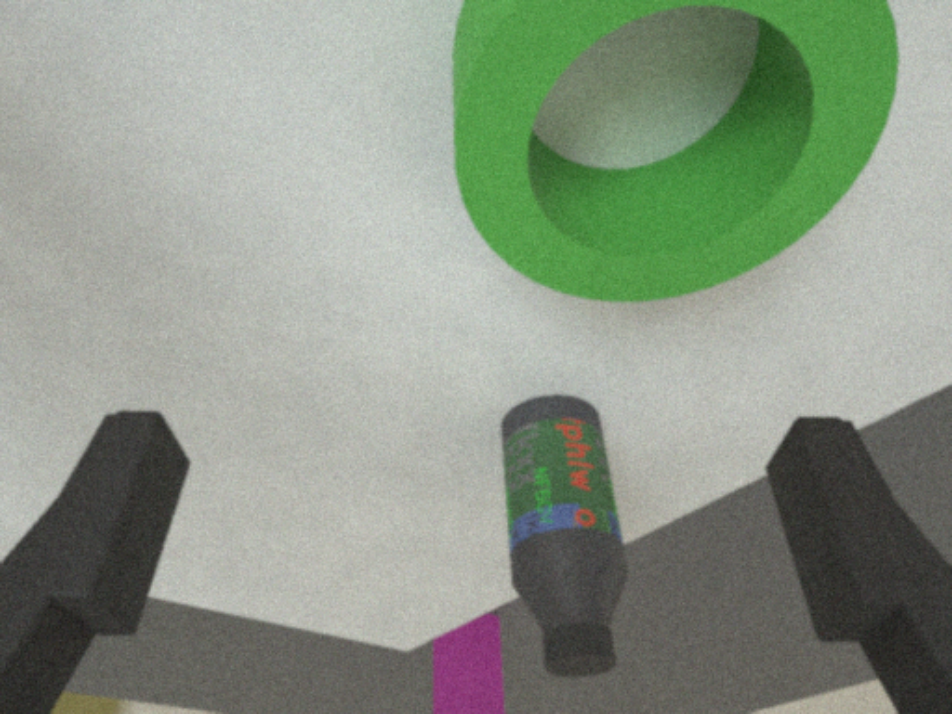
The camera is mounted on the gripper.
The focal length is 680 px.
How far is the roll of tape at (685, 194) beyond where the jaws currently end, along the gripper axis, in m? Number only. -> 0.121
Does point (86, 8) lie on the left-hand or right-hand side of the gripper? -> left
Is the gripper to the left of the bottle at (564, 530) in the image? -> Yes
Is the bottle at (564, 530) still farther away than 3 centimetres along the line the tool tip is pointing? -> Yes
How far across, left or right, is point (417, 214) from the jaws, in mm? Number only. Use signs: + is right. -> -24
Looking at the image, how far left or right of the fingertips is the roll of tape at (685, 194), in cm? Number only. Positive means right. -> 6.8
